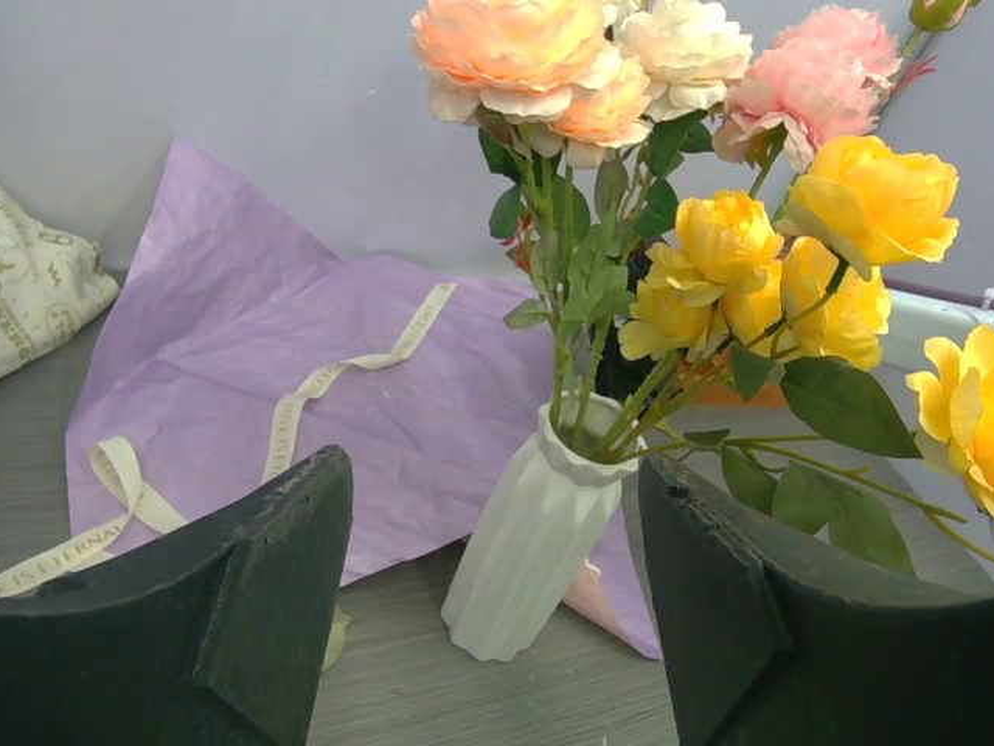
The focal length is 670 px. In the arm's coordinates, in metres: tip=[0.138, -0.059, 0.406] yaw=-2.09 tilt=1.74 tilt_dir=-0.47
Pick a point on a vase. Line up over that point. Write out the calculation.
Vase: pixel (555, 498)
Spot straight below the gripper: below the picture
Gap right in the picture: about 0.096 m
Gap up in the picture: about 0.169 m
Picture right, in the arm's axes = (cos(yaw), sin(yaw)) = (cos(-2.09), sin(-2.09)) = (-0.496, -0.868)
Picture up, in the arm's axes = (-sin(yaw), cos(yaw)) = (0.868, -0.496)
Move = gap right * picture right + gap up * picture up = 0.096 * (-0.496, -0.868) + 0.169 * (0.868, -0.496) = (0.099, -0.167) m
Goal = tip + move = (0.138, -0.059) + (0.099, -0.167) = (0.237, -0.226) m
Distance to move = sqrt(0.099^2 + (-0.167)^2) = 0.194 m
Lined up before moving (within 0.02 m)? 0.194 >= 0.02, so no
